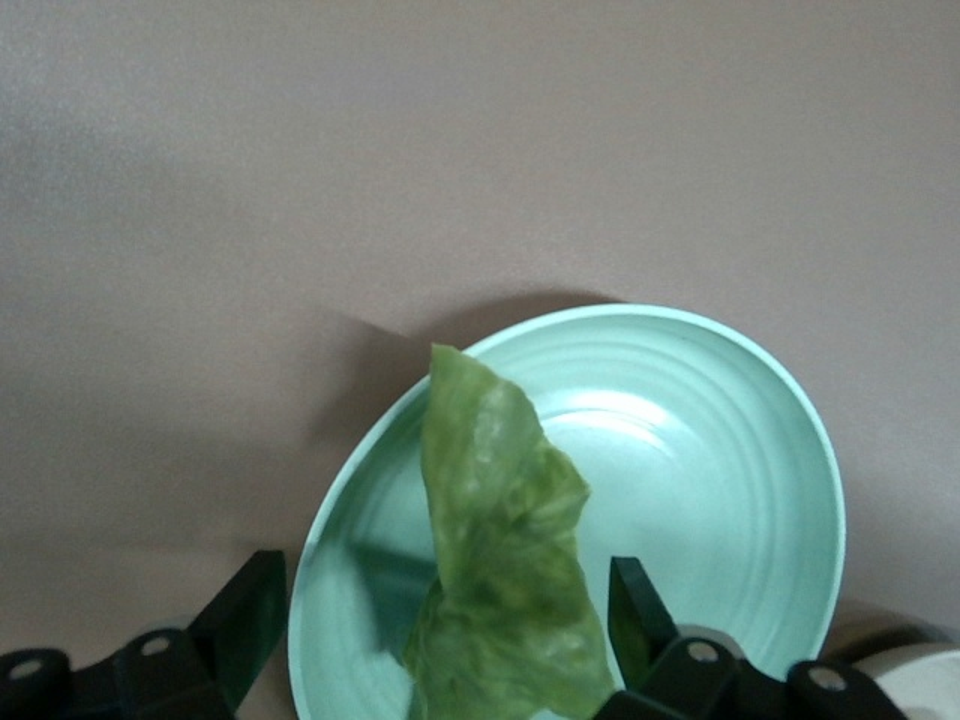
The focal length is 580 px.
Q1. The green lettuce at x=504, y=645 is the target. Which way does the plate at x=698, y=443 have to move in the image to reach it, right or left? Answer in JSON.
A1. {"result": "left"}

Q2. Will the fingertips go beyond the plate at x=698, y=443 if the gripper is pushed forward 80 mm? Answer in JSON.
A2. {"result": true}

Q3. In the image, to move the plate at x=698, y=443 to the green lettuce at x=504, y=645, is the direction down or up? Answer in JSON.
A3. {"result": "down"}

